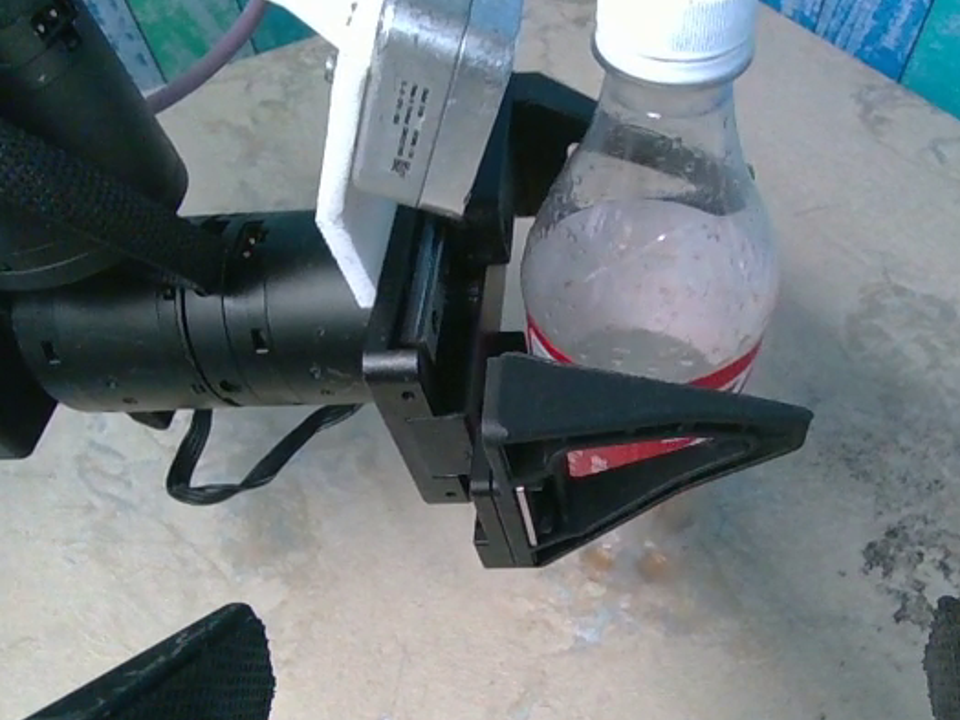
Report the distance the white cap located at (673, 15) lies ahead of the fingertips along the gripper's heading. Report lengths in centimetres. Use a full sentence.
The white cap located at (673, 15) lies ahead of the gripper tips, along the gripper axis, by 8.1 centimetres.

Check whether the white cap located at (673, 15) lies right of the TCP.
yes

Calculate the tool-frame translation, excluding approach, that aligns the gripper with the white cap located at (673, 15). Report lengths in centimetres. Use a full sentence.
The alignment correction needed for the white cap located at (673, 15) in the gripper frame is 1.4 centimetres to the right and 7.4 centimetres up.

